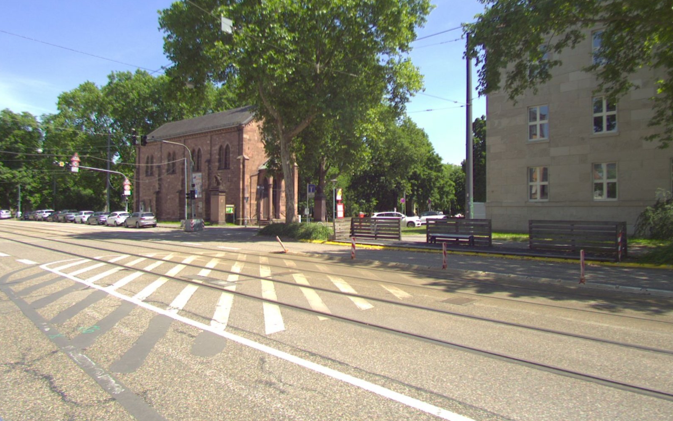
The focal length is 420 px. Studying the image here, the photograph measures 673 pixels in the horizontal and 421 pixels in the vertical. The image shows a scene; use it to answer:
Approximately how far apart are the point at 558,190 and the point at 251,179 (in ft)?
89.3

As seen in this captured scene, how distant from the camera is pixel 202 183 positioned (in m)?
44.0

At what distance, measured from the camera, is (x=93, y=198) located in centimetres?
7250

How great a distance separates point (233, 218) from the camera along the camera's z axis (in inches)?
1606

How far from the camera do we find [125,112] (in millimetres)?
58910

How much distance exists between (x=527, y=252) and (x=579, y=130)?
11926mm

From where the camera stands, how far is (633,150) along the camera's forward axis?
22116mm

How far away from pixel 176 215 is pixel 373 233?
30.4 meters

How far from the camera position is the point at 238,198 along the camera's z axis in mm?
40230

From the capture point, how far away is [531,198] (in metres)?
25.2

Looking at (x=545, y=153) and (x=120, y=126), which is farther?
(x=120, y=126)

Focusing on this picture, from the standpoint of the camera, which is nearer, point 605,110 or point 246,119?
point 605,110

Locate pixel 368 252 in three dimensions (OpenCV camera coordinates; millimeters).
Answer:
(1112, 1432, 14931)

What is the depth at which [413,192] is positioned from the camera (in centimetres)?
6530

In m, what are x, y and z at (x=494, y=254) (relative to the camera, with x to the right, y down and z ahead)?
(5.65, 1.53, 15.52)

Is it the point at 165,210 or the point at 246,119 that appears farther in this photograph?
the point at 165,210

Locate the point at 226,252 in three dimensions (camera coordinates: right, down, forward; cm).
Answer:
(-354, 133, 1334)

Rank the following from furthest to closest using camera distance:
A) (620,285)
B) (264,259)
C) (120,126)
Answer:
1. (120,126)
2. (264,259)
3. (620,285)

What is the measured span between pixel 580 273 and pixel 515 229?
16.3 m

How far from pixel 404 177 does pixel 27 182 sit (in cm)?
6828

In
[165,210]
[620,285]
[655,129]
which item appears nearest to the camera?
[620,285]

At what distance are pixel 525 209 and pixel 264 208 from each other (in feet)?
84.9

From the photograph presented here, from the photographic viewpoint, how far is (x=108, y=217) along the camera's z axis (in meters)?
41.8
